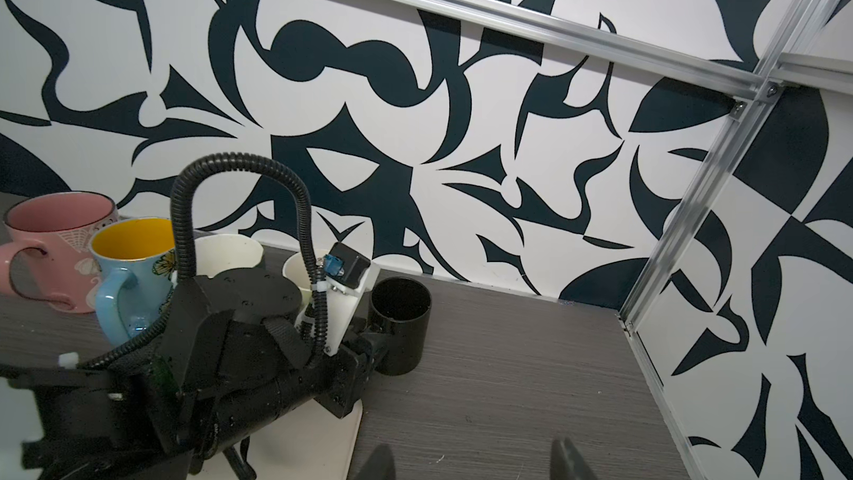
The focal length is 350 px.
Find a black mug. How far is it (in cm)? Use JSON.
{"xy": [402, 299], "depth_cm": 50.2}
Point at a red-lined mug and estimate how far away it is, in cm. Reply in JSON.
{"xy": [72, 209], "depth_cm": 43.7}
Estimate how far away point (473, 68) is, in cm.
52.7
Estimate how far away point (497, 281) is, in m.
0.715
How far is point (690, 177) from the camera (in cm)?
61.0
